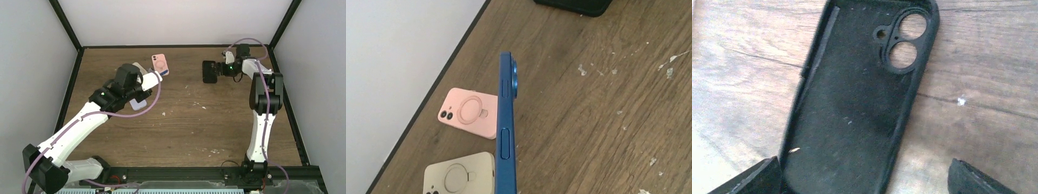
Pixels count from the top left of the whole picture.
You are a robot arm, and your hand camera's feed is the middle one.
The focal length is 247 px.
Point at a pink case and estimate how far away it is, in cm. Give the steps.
Pixel: (469, 112)
Edges: (465, 130), (478, 92)
Size in the image = √((478 − 465)² + (130 − 92)²) = 40 px
Physical size ≈ 7.5 cm
Distance = focal length × physical size / size in the image = 247 × 7.5 / 40 = 46.3 cm
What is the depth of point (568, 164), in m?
0.343
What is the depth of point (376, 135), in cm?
54.0
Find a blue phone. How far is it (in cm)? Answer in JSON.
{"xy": [506, 165], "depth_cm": 9.1}
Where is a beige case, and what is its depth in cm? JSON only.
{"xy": [458, 179], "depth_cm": 41.8}
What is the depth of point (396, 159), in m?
0.541
